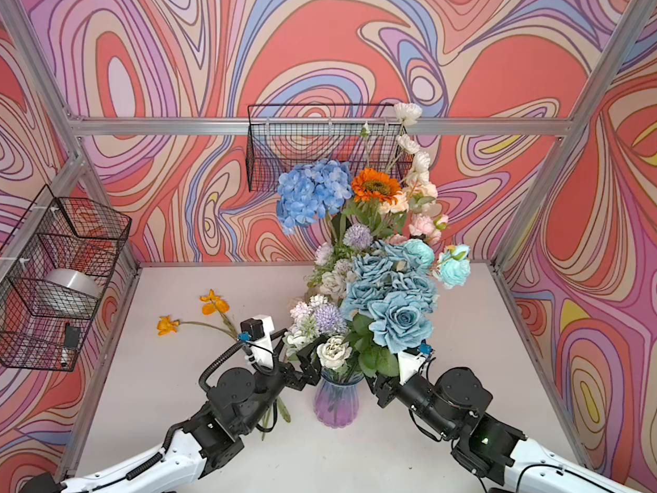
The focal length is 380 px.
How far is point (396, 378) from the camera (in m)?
0.62
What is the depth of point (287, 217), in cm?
76.9
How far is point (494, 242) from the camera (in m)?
1.25
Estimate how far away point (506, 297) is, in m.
1.22
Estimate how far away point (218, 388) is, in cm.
56.1
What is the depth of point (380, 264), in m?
0.62
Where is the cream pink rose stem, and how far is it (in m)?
(423, 195), 0.850 m
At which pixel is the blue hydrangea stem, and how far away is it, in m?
(304, 195), 0.726 m
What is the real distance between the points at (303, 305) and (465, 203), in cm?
71.5
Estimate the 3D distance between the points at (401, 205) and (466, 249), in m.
0.21
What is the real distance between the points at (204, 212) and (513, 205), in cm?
91.9
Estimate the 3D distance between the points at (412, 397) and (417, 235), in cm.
35.6
